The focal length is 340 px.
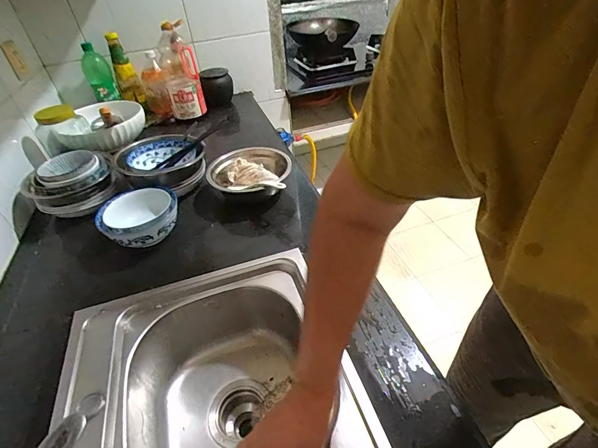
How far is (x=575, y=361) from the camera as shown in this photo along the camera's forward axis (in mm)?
219

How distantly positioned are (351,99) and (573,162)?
1600 mm

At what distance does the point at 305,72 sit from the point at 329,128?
0.996 ft

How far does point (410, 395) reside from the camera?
0.426 m

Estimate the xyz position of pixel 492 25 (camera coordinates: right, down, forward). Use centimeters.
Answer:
(9.6, -9.8, 16.7)

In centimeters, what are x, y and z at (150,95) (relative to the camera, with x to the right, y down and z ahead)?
(-53.8, -46.7, 122.6)

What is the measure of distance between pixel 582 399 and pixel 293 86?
1.817 metres

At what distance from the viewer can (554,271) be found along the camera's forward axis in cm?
21.0

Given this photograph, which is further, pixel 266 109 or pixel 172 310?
pixel 266 109

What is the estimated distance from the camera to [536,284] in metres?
0.224

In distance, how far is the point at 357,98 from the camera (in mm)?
1664

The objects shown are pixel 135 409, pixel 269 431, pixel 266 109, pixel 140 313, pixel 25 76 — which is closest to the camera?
pixel 269 431

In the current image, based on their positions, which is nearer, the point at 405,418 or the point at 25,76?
the point at 405,418

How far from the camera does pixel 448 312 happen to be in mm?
1594

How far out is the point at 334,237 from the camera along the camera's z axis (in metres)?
0.393

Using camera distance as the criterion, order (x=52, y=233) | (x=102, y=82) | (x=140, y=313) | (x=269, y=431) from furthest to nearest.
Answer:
(x=102, y=82) → (x=52, y=233) → (x=140, y=313) → (x=269, y=431)

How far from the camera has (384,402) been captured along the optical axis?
1.383ft

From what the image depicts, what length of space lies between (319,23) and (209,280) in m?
1.452

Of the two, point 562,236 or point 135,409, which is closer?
point 562,236

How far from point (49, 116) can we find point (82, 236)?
33.0 centimetres

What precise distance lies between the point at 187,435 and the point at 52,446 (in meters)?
0.297

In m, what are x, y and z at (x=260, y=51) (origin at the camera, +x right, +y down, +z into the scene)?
(-0.146, -0.653, 1.280)

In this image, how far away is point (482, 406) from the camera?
0.593 meters
